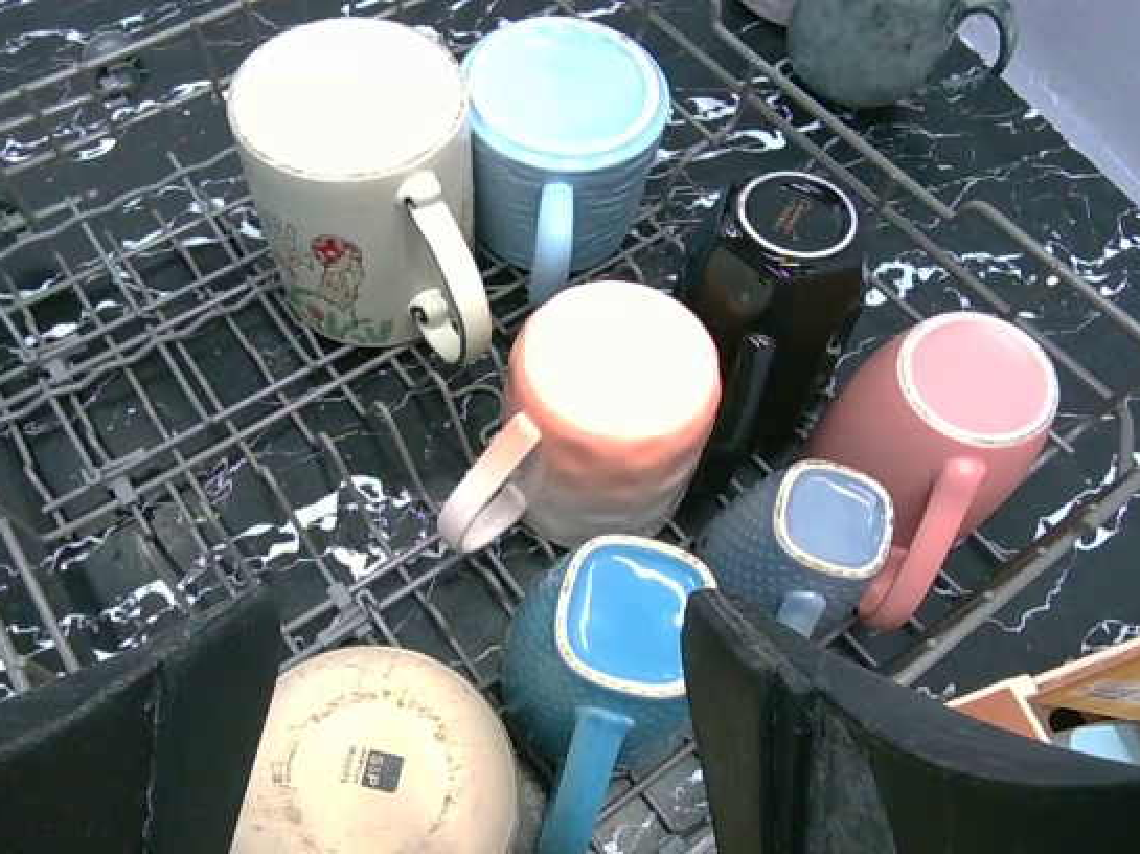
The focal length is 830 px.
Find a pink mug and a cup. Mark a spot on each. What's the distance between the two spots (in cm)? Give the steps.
Pink mug: at (946, 417), depth ≈ 29.1 cm
Cup: at (350, 105), depth ≈ 33.9 cm
Gap across the image ≈ 26.0 cm
Depth gap = 33.9 − 29.1 = 4.8 cm
Straight-line distance = √(gap across the image² + depth gap²) = √(26.0² + 4.8²) = 26.4 cm
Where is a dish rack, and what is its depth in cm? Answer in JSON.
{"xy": [132, 438], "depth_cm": 40.8}
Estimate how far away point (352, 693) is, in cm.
24.8
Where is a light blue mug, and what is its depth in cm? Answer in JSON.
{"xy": [593, 664], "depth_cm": 24.8}
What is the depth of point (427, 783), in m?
0.239
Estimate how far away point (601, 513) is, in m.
0.334
